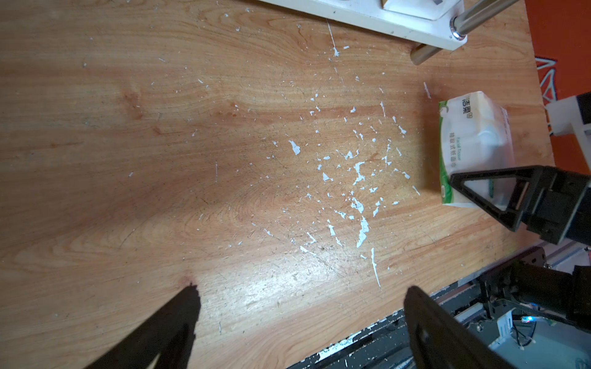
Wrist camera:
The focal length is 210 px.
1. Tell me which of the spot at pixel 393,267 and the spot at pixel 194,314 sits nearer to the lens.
The spot at pixel 194,314.
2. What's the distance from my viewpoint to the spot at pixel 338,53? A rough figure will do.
28cm.
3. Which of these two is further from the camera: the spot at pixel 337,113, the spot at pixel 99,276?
The spot at pixel 337,113.
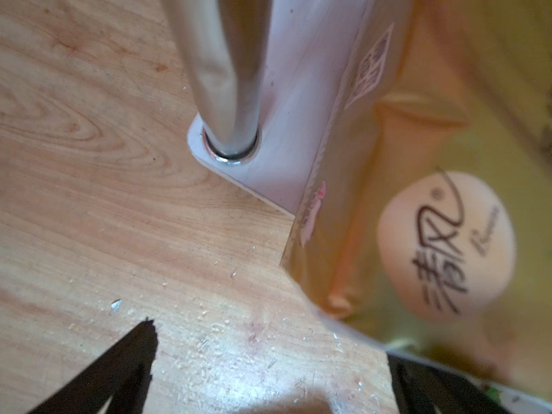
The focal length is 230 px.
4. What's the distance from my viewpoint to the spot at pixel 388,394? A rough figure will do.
20cm.
